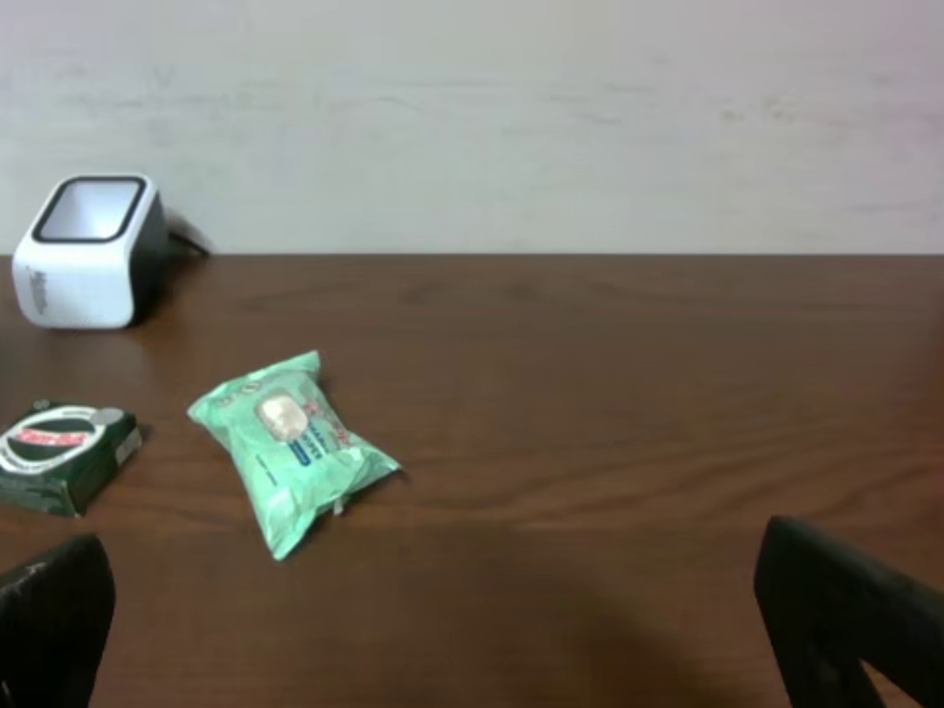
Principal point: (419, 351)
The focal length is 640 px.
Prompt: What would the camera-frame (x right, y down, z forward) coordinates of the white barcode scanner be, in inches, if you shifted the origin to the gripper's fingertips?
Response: (-9.3, -4.1, 14.4)

